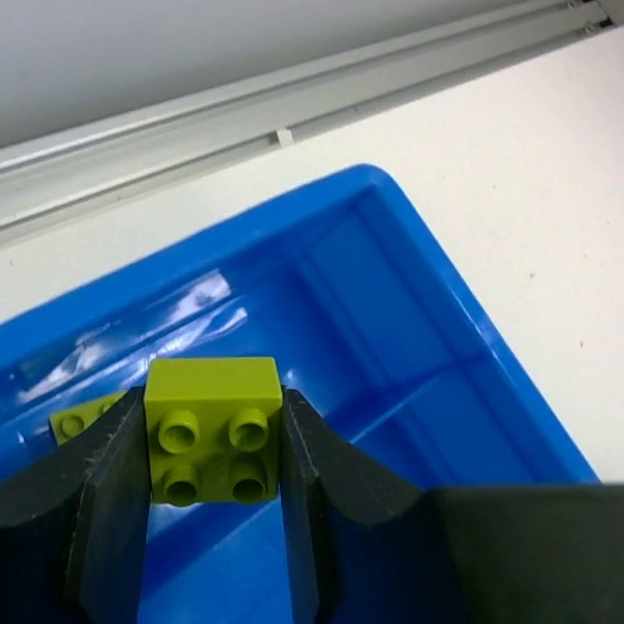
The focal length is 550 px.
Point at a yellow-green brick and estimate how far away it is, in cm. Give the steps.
Pixel: (212, 408)
Edges: (212, 359), (215, 501)
Span in the image = √((215 - 212)² + (501 - 359)²) = 142 px
Real span ≈ 3.4 cm
Depth = focal length · real span / span in the image = 550 · 3.4 / 142 = 13.2 cm
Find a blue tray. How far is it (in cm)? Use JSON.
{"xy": [328, 280], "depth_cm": 27.1}
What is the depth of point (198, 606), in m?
0.226
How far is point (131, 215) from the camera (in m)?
0.276
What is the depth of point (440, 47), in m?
0.415
